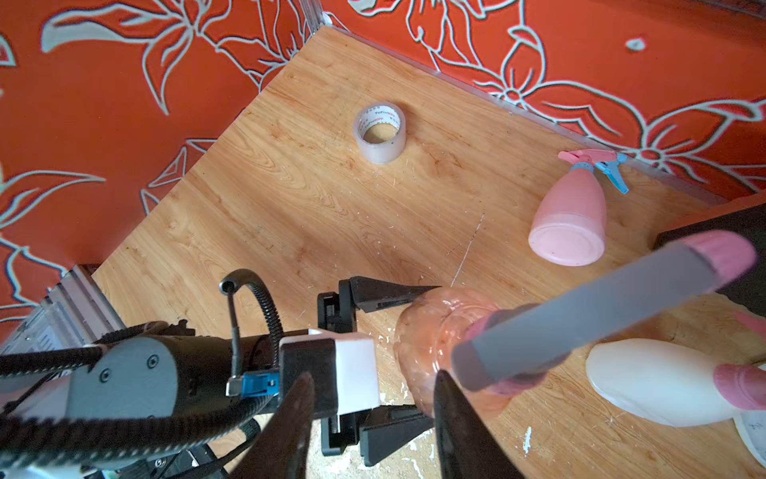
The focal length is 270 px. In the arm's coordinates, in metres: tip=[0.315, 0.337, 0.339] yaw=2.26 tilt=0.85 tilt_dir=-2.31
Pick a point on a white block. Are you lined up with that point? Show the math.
White block: at (356, 373)
Where the gripper would land if lowered straight down: (411, 357)
Error right in the image ≈ -0.016 m
Error up in the image ≈ 0.001 m
Image right, in the arm's axes = (cos(yaw), sin(yaw)) = (cos(2.26), sin(2.26)) = (-0.636, 0.772)
Image up, in the arm's axes = (-sin(yaw), cos(yaw)) = (-0.772, -0.636)
Move = error right × image right + error up × image up = -0.016 × (-0.636, 0.772) + 0.001 × (-0.772, -0.636) = (0.009, -0.013) m
Goal = tip + move = (0.315, 0.337) + (0.009, -0.013) = (0.324, 0.324) m
Distance to move = √(0.009² + (-0.013)²) = 0.016 m
Lined up (within 0.02 m)? 0.016 < 0.02, so yes
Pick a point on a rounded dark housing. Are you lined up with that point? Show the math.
Rounded dark housing: at (137, 373)
Where the gripper would land if lowered straight down: (411, 357)
Error right in the image ≈ -0.138 m
Error up in the image ≈ -0.002 m
Image right, in the arm's axes = (cos(yaw), sin(yaw)) = (cos(2.26), sin(2.26)) = (-0.636, 0.772)
Image up, in the arm's axes = (-sin(yaw), cos(yaw)) = (-0.772, -0.636)
Move = error right × image right + error up × image up = -0.138 × (-0.636, 0.772) + (-0.002) × (-0.772, -0.636) = (0.089, -0.105) m
Goal = tip + move = (0.315, 0.337) + (0.089, -0.105) = (0.404, 0.232) m
Distance to move = √(0.089² + (-0.105)²) = 0.138 m
Lined up (within 0.02 m)? 0.138 ≥ 0.02, so no
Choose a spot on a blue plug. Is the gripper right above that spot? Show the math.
Blue plug: at (257, 384)
Where the gripper would land if lowered straight down: (411, 357)
Error right in the image ≈ -0.065 m
Error up in the image ≈ -0.005 m
Image right, in the arm's axes = (cos(yaw), sin(yaw)) = (cos(2.26), sin(2.26)) = (-0.636, 0.772)
Image up, in the arm's axes = (-sin(yaw), cos(yaw)) = (-0.772, -0.636)
Move = error right × image right + error up × image up = -0.065 × (-0.636, 0.772) + (-0.005) × (-0.772, -0.636) = (0.045, -0.047) m
Goal = tip + move = (0.315, 0.337) + (0.045, -0.047) = (0.360, 0.290) m
Distance to move = √(0.045² + (-0.047)²) = 0.065 m
Lined up (within 0.02 m)? 0.065 ≥ 0.02, so no
